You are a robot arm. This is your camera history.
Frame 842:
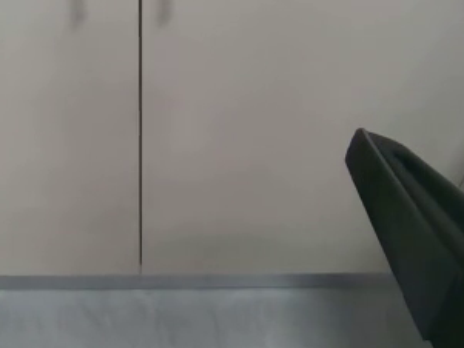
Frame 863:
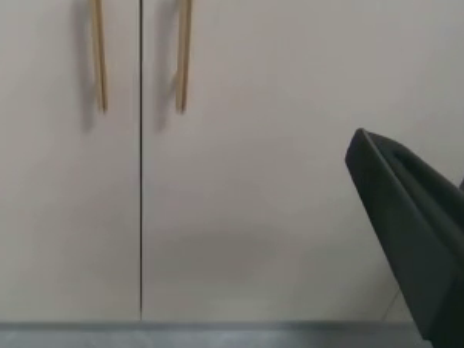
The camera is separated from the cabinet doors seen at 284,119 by 54.1 cm.
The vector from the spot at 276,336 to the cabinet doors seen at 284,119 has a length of 48.9 cm.
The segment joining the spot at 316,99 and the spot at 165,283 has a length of 36.0 cm.
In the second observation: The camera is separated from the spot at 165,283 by 73.4 cm.
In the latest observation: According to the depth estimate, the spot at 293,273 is 73.4 cm from the camera.
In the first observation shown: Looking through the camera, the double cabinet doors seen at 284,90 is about 51.0 cm away.
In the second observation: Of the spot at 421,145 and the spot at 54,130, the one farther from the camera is the spot at 421,145.
